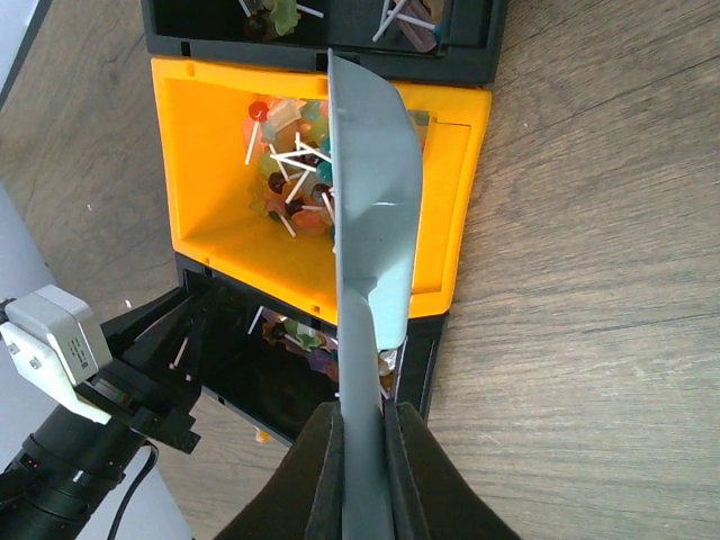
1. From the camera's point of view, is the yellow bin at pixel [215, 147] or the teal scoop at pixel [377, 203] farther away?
The yellow bin
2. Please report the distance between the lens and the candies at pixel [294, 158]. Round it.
Approx. 29 centimeters
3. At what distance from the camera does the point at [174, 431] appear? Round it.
Approx. 27 centimeters
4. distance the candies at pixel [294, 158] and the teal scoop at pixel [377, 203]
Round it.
Approx. 19 centimeters
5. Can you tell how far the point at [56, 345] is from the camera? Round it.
Approx. 21 centimeters
